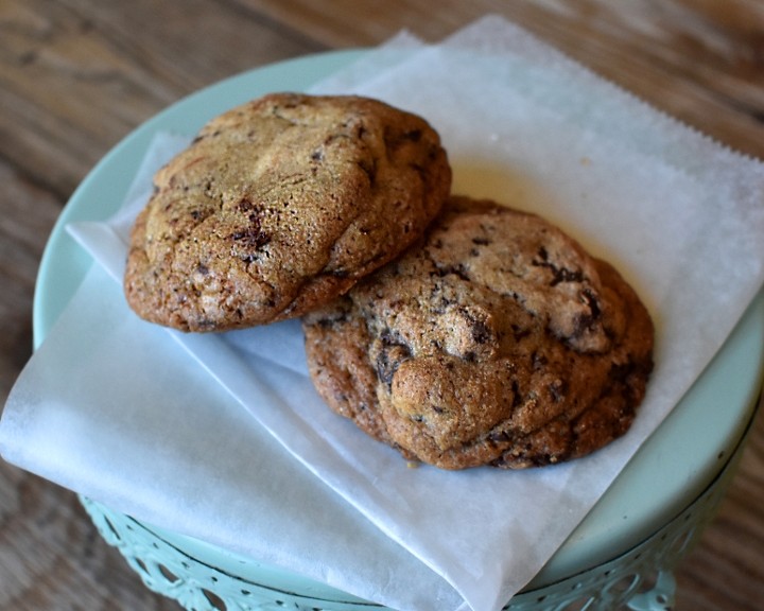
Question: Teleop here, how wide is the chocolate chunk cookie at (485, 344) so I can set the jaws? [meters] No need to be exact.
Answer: Something like 0.09 meters.

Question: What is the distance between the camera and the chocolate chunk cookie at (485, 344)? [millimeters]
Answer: 331 millimeters or so.

